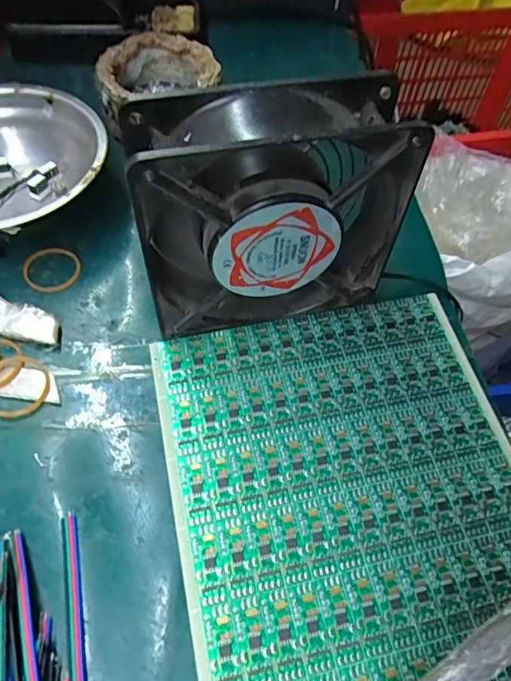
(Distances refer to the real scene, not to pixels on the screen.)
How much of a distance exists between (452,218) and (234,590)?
69.6 cm

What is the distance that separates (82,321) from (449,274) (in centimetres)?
54.5

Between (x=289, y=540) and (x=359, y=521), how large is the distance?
1.29 inches

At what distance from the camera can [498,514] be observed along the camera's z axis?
23.4 centimetres

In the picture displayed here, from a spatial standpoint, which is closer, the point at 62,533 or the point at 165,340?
the point at 62,533

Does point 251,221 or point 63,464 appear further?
point 63,464

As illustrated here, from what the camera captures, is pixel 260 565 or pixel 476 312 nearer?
pixel 260 565

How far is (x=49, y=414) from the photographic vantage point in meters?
0.248

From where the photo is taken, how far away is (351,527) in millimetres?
227

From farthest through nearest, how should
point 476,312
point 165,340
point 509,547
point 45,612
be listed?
point 476,312, point 165,340, point 509,547, point 45,612

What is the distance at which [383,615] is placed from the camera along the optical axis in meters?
0.209

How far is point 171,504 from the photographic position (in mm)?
230

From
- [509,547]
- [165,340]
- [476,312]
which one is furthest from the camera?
[476,312]

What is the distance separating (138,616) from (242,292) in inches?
5.89

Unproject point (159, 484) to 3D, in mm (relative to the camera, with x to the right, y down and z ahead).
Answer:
(-45, 67, 234)

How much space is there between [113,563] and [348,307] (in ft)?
0.576

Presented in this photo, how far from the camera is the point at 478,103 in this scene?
1.620 meters

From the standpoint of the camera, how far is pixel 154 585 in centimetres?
21.2

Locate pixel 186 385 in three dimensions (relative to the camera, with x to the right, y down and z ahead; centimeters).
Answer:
(-3.5, 2.3, 25.9)

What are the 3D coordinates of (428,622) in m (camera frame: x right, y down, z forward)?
(0.071, 0.116, 0.208)

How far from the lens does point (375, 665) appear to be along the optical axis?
0.200 metres

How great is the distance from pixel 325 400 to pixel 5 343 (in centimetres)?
17.1

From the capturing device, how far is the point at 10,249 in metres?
0.302
